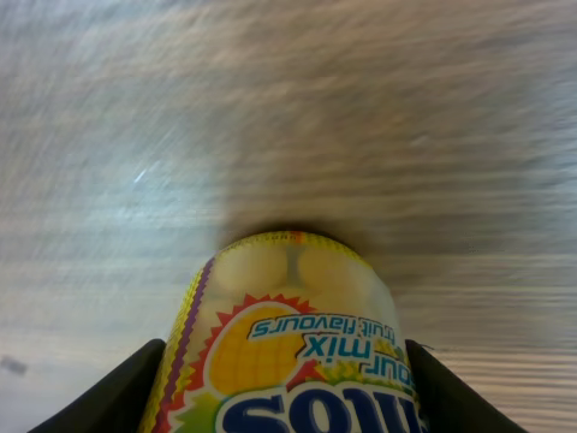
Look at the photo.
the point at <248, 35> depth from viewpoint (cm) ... 7.0
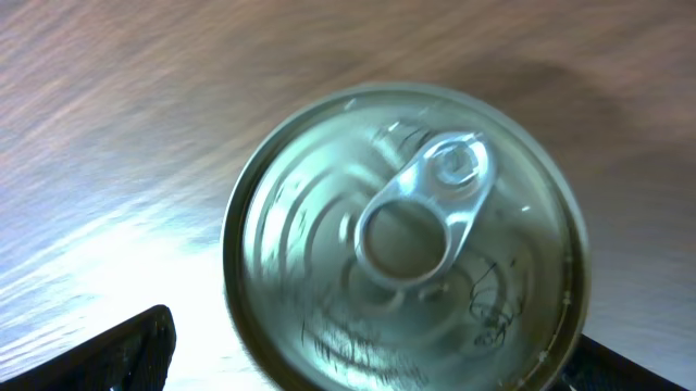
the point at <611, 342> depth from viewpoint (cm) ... 9.3
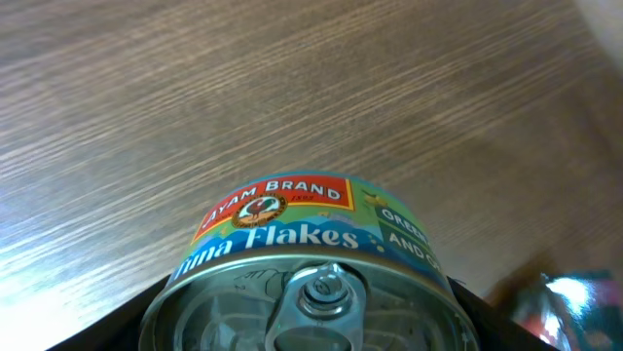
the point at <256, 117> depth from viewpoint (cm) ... 17.6
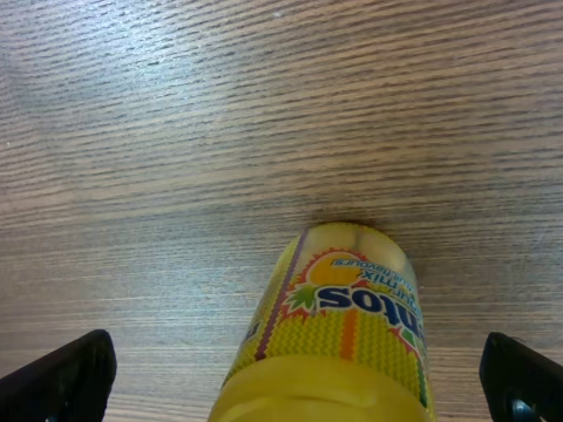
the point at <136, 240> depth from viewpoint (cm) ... 18.1
